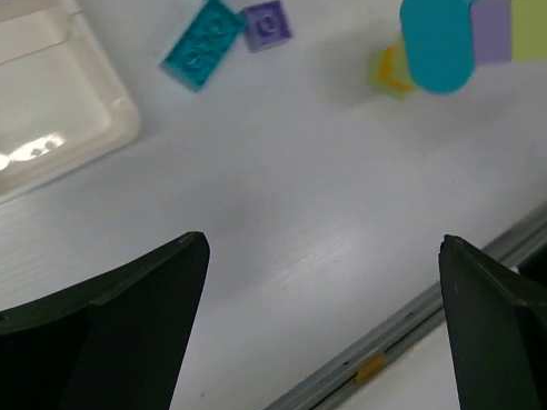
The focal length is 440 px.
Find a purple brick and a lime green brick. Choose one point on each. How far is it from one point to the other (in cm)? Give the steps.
Purple brick: pixel (490, 9), depth ~ 22.0 cm
Lime green brick: pixel (531, 6), depth ~ 21.0 cm
Offset across the image ~ 1.7 cm
Depth offset = 22.0 - 21.0 = 1.0 cm
Total distance = sqrt(offset across the image**2 + depth offset**2) = sqrt(1.7**2 + 1.0**2) = 2.0 cm
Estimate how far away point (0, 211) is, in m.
0.274
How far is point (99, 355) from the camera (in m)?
0.084
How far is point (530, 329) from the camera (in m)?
0.076
